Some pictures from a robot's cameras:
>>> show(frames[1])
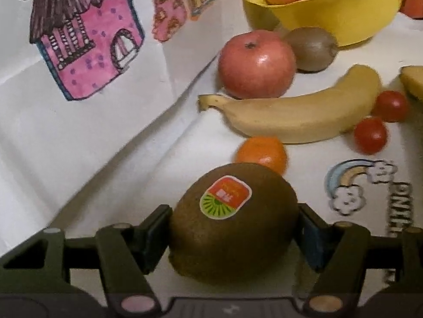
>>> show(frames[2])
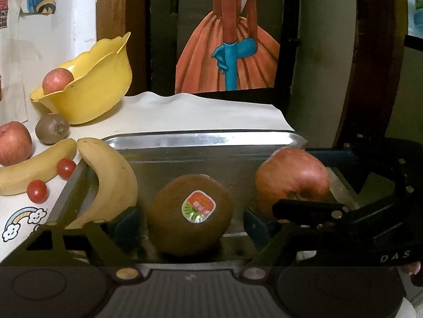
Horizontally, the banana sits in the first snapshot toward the right.
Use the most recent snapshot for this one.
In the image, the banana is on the left.
